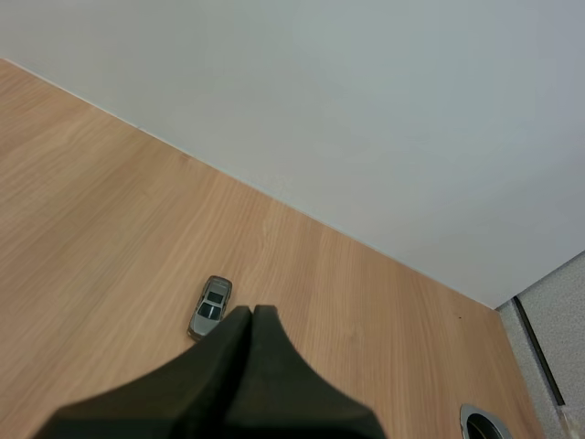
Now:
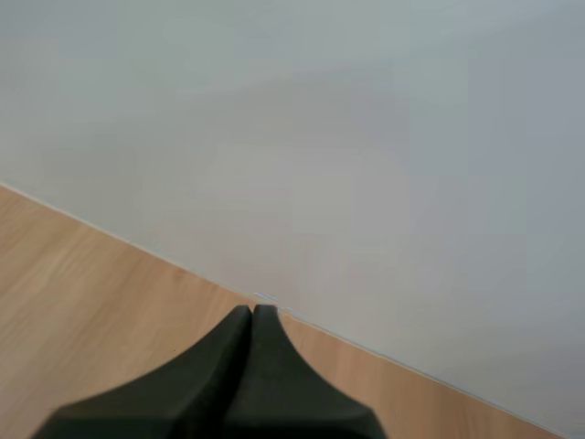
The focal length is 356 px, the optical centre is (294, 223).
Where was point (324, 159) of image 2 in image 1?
[340, 24]
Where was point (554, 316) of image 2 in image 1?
[485, 174]
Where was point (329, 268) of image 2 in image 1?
[324, 139]
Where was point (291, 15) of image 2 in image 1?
out of view
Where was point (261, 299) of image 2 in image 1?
[257, 184]
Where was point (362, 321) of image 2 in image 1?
[343, 199]
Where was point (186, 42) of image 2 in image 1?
out of view
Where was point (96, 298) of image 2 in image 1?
[114, 160]
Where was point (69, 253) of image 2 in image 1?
[84, 124]
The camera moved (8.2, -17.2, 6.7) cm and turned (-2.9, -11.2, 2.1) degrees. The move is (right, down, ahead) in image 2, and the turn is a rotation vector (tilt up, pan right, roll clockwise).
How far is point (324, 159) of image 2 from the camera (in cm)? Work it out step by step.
Match in image 1: (340, 24)
Lens distortion: small
Corrected for the turn = (340, 24) rotated by (2.9, 11.2, -2.1) degrees = (408, -13)
Disparity in y = -13 - 159 = -172 px
Pixels from centre = -13 - 223 = -236 px
Depth = (focal length · move down - pixels from centre · move ahead) / disparity = (356 · (-17.2) - (-236) · 6.7) / (-172) = (-6123.2 - (-1581.2)) / (-172) = -4542 / (-172) = 26.4 cm
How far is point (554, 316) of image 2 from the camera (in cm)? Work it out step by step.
Match in image 1: (485, 174)
Lens distortion: small
Corrected for the turn = (485, 174) rotated by (2.9, 11.2, -2.1) degrees = (586, 138)
Disparity in y = 138 - 316 = -178 px
Pixels from centre = 138 - 223 = -85 px
Depth = (focal length · move down - pixels from centre · move ahead) / disparity = (356 · (-17.2) - (-85) · 6.7) / (-178) = (-6123.2 - (-569.5)) / (-178) = -5553.7 / (-178) = 31.2 cm
